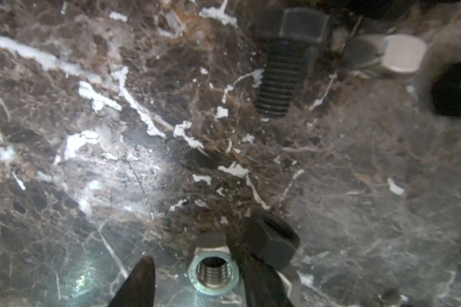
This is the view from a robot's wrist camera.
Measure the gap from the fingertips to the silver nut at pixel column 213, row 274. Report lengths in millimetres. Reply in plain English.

16 mm, roughly.

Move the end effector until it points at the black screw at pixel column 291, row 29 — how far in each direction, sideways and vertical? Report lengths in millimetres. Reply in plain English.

28 mm to the right and 88 mm up.

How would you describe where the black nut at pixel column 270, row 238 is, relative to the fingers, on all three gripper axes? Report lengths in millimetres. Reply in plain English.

Looks like 28 mm to the right, 18 mm up and 1 mm back.

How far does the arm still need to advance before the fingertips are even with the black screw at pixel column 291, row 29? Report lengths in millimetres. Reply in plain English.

I'd say 11 mm.

